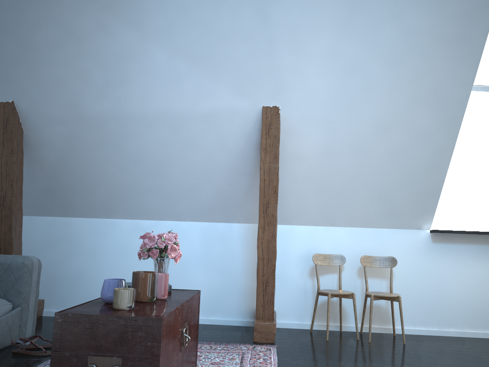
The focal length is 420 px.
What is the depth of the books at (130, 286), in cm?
245.2
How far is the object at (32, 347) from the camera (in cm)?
278.0
